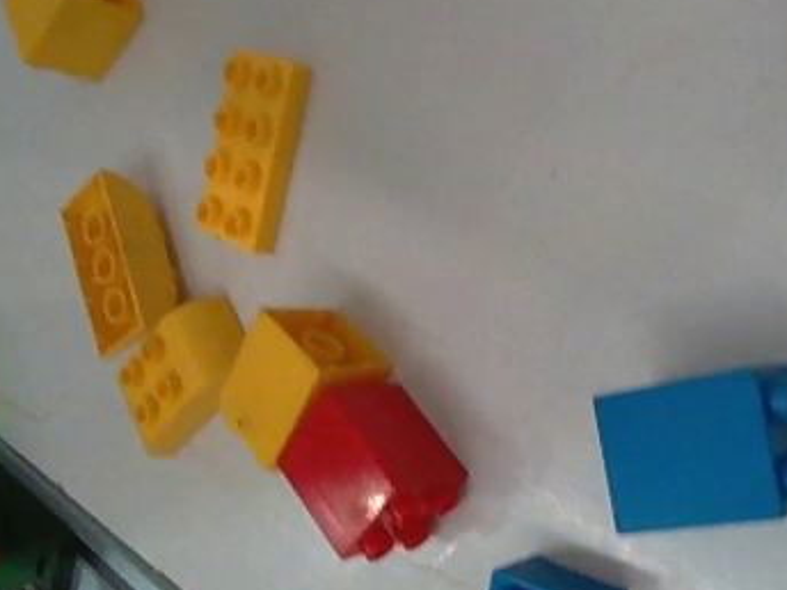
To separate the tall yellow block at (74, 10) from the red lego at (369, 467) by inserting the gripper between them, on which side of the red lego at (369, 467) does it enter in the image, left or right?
left
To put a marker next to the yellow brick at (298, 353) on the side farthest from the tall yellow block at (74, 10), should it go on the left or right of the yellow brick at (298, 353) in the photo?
right
